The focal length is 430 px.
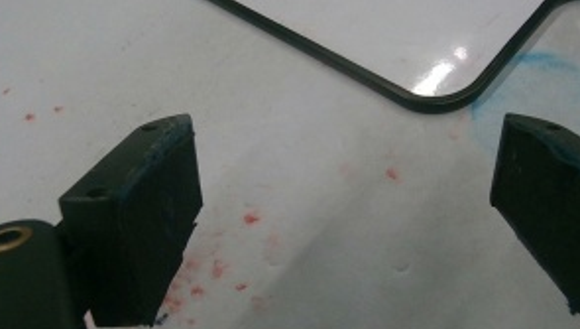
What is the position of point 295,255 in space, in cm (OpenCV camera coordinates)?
(0.2, 2.7, 12.6)

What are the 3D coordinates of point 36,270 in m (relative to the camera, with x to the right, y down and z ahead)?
(-0.038, 0.016, 0.067)

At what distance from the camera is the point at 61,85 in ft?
0.619

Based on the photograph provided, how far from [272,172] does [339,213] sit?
0.027 m

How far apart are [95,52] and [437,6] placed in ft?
0.481

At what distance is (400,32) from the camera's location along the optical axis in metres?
0.156

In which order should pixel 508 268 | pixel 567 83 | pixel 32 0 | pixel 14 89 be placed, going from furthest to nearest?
1. pixel 32 0
2. pixel 14 89
3. pixel 567 83
4. pixel 508 268

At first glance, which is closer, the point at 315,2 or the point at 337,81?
the point at 337,81

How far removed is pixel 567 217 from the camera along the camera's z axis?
0.241ft

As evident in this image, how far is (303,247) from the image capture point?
12.6 cm

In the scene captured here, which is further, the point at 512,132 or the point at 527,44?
the point at 527,44

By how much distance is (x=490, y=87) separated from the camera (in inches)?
5.45

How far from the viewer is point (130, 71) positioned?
18.3 centimetres

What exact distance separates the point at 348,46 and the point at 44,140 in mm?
123

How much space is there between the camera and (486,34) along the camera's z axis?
0.146 m

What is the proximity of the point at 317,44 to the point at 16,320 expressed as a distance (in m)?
0.131

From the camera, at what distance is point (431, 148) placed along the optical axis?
0.132 meters

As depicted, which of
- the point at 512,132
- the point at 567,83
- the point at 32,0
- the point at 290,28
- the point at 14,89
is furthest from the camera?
the point at 32,0

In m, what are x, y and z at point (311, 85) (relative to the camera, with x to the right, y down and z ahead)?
(0.008, -0.029, 0.157)

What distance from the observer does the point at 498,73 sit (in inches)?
5.50

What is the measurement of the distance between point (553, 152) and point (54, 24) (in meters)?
0.222

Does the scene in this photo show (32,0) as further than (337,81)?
Yes

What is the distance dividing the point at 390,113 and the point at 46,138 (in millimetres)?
133
